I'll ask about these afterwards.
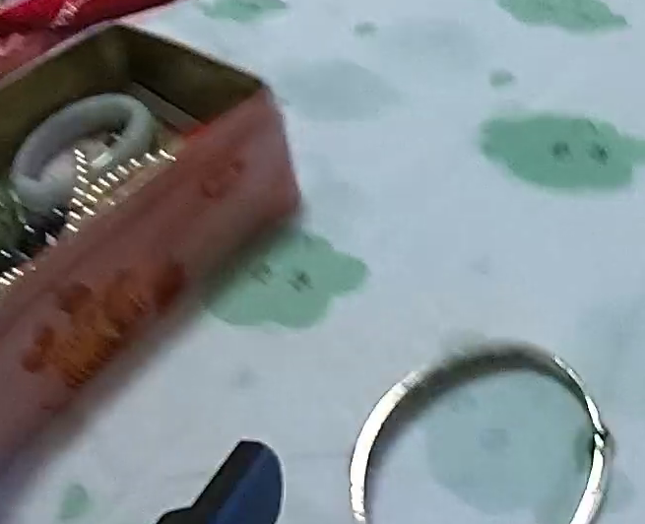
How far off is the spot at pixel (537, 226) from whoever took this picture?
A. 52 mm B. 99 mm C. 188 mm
C
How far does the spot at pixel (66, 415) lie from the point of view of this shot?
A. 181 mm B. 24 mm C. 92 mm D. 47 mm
A
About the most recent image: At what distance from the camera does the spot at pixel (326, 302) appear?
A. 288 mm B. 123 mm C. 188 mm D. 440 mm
C
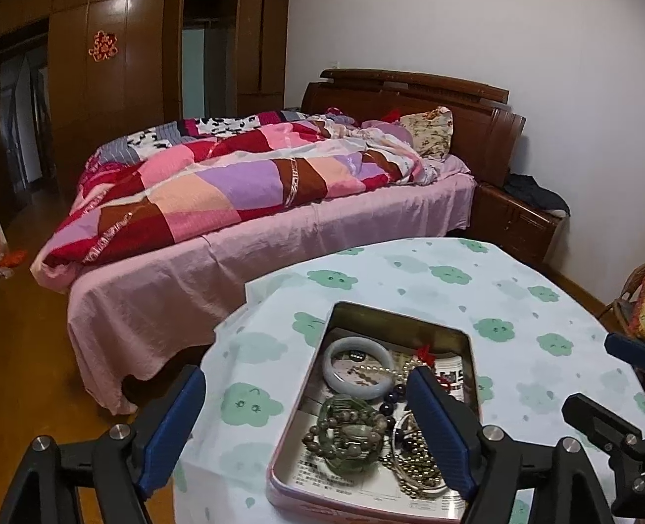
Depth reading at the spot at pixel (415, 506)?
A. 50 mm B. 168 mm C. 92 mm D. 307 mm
B
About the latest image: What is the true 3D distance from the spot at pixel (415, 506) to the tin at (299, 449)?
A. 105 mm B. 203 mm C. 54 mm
A
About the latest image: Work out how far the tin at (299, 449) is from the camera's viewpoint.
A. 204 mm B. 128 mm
A
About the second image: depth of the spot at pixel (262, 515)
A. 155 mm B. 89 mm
A
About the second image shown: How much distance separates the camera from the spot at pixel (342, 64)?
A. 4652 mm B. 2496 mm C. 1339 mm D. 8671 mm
B
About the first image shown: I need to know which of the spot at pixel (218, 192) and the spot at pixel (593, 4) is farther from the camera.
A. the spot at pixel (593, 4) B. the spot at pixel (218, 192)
A
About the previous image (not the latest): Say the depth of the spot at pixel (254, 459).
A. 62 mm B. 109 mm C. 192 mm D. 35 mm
B
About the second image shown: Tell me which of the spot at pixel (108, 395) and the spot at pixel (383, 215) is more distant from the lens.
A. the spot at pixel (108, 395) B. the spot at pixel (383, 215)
B
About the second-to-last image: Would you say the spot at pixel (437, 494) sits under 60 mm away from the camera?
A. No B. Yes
A
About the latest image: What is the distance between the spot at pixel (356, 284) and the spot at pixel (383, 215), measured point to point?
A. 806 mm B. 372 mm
A
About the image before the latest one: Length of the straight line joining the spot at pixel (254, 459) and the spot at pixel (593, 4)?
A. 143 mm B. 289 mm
B
